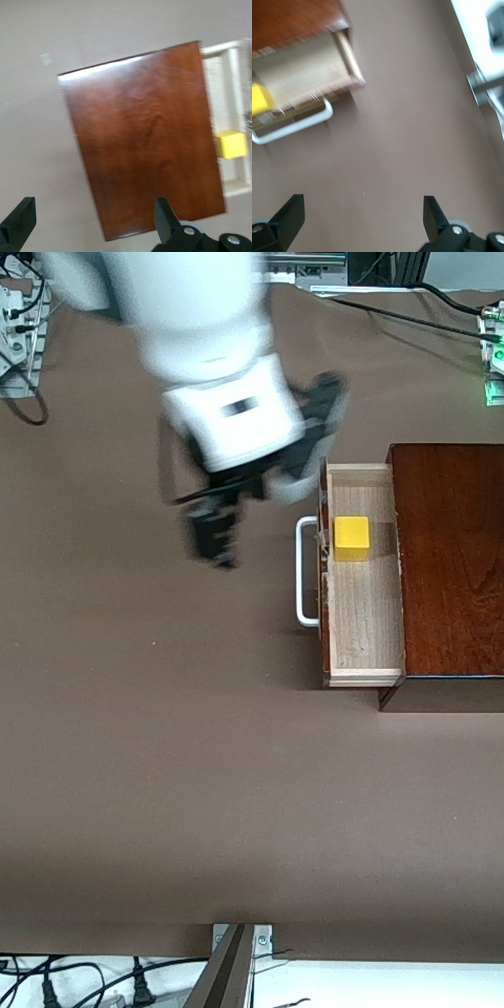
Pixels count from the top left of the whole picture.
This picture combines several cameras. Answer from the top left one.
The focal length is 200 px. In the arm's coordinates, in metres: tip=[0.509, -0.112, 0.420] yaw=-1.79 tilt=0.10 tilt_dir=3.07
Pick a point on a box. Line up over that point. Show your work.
Box: pixel (142, 136)
Where the gripper would land: (100, 140)
Offset right in the image ≈ 0.078 m
Offset up in the image ≈ 0.004 m
Image right, in the arm's axes = (cos(yaw), sin(yaw)) = (cos(-1.79), sin(-1.79)) = (-0.217, -0.976)
Image up, in the arm's axes = (-sin(yaw), cos(yaw)) = (0.976, -0.217)
Move = offset right · image right + offset up · image up = 0.078 · (-0.217, -0.976) + 0.004 · (0.976, -0.217) = (-0.013, -0.077) m
Goal = tip + move = (0.509, -0.112) + (-0.013, -0.077) = (0.496, -0.189) m
Length of the move = √((-0.013)² + (-0.077)²) = 0.078 m
Lined up before moving (within 0.02 m)? 0.078 ≥ 0.02, so no
